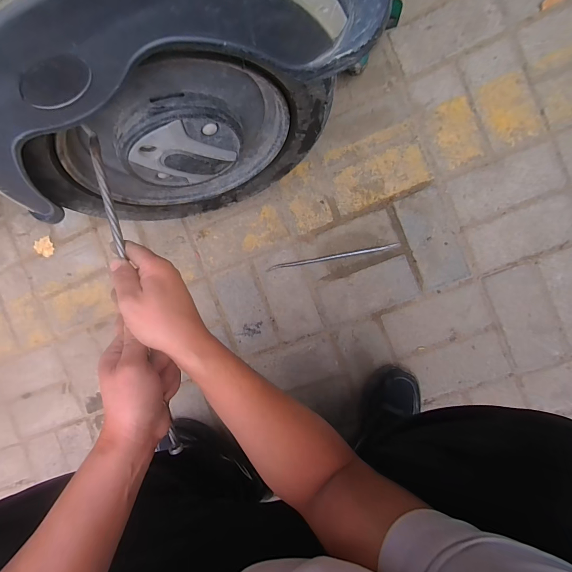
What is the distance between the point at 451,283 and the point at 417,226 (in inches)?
4.99

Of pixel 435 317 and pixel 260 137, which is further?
pixel 435 317

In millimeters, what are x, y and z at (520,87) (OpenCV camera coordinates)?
(415, -350, 592)

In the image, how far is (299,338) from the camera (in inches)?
25.23

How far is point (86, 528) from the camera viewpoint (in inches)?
9.08

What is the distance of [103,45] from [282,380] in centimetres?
57.7

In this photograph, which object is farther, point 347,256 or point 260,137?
point 347,256

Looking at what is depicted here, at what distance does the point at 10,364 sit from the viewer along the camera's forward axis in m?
0.69

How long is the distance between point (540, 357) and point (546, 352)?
0.01 m

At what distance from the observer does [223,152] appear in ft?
1.28

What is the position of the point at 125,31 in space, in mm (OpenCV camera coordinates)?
(-104, -164, 201)

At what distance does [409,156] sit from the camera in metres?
0.61

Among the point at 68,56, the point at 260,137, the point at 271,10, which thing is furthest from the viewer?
the point at 260,137

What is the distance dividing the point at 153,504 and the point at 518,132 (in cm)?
89.9

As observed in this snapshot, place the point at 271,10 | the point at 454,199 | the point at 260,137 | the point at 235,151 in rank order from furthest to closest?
1. the point at 454,199
2. the point at 260,137
3. the point at 235,151
4. the point at 271,10

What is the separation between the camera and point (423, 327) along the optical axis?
0.62m

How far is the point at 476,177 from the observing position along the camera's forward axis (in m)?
0.61

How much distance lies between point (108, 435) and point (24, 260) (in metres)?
0.65

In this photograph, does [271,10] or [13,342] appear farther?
[13,342]

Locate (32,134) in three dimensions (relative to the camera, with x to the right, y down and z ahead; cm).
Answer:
(-21.1, -12.5, 25.0)

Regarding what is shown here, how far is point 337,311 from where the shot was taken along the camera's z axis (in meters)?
0.63

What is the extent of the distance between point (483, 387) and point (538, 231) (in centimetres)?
30.6

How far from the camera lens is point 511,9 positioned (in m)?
0.59
